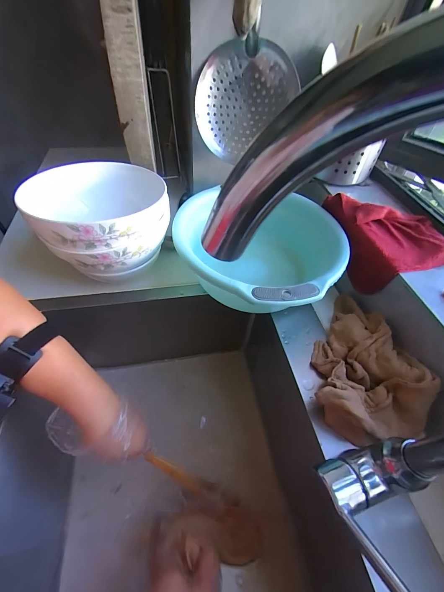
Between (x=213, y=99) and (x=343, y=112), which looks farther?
(x=213, y=99)

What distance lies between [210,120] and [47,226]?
32.5 centimetres

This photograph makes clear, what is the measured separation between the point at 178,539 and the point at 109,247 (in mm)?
382

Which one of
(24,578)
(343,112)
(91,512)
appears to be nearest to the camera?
(343,112)

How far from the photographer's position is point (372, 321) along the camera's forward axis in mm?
365

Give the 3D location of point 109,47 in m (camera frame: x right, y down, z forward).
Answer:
(-0.142, -0.314, 0.332)

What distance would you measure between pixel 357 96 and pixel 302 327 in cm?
36.0

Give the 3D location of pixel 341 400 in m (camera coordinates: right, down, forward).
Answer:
(0.132, 0.115, 0.289)

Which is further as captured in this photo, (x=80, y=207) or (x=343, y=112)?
(x=80, y=207)

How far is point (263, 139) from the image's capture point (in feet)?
0.292

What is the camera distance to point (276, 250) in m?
0.478

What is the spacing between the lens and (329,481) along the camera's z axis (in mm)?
223

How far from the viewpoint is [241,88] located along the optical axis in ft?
1.427

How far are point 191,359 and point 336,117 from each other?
0.544 m

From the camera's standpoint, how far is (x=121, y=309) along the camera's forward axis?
490 millimetres

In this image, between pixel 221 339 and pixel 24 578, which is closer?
pixel 24 578

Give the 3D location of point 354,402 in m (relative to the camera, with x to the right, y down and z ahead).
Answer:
(0.146, 0.117, 0.288)

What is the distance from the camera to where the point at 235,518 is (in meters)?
0.400

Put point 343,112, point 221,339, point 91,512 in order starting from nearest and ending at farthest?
point 343,112
point 91,512
point 221,339

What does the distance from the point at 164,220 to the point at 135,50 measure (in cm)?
21.6

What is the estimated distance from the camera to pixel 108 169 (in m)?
0.398

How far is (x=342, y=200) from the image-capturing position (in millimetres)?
418

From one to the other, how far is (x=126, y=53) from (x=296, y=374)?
1.536ft
